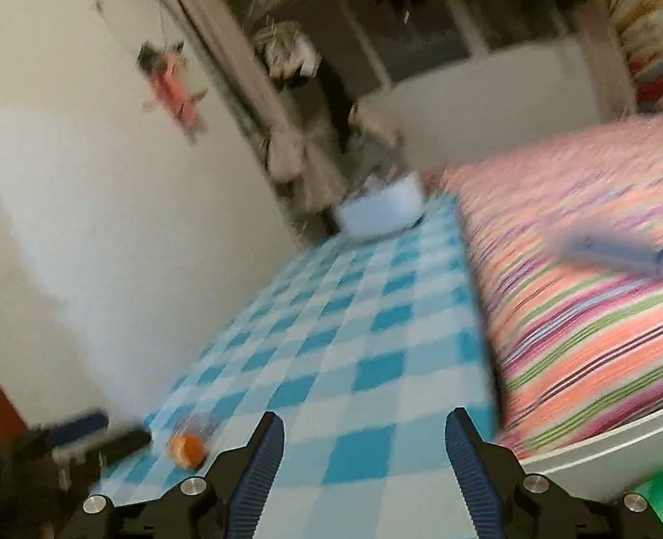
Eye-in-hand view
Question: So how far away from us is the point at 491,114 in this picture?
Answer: Approximately 234 cm.

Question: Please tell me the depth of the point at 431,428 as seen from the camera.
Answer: Approximately 24 cm.

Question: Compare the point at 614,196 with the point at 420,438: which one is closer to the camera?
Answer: The point at 420,438.

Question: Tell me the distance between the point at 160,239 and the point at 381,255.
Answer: Approximately 69 cm.

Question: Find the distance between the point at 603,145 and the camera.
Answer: Approximately 80 cm.

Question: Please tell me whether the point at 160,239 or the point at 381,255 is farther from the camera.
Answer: The point at 160,239.

